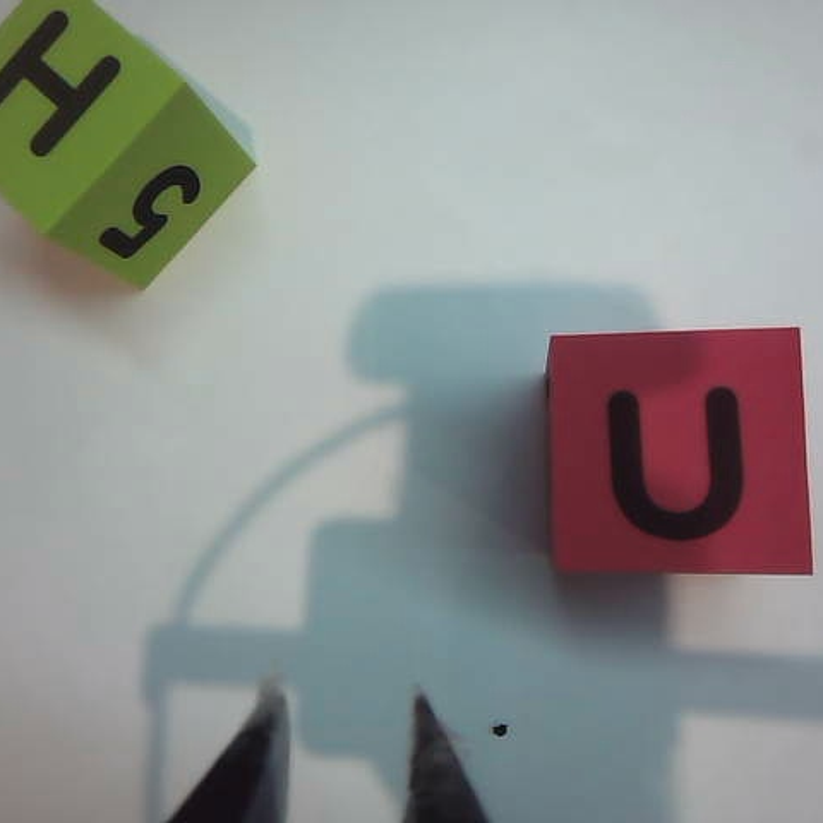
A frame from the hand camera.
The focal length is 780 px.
Depth-wise, along the approach, the green block @ (88, 132) lies in front of the fingers by 0.133 m.
In the wrist camera view, aligning the jaws with the green block @ (88, 132) takes a move of 0.073 m left and 0.040 m up.
The gap between the jaw tips and the red block @ (678, 429) is about 0.098 m.
